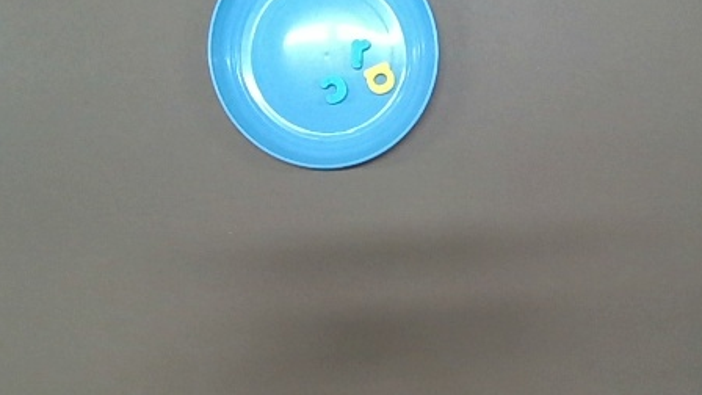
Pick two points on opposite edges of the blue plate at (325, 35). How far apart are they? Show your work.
Physical size ≈ 19.6 cm
Edges: (209, 50), (437, 50)
Apparent size = 437 - 209 = 228 px
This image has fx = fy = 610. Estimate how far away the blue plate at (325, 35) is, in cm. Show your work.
Depth = focal length · physical size / apparent size = 610 · 19.6 / 228 = 52.4 cm
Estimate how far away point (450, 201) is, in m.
0.561
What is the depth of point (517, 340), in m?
0.583
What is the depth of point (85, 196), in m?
0.559
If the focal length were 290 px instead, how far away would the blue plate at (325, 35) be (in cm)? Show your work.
Depth = focal length · physical size / apparent size = 290 · 19.6 / 228 = 24.9 cm
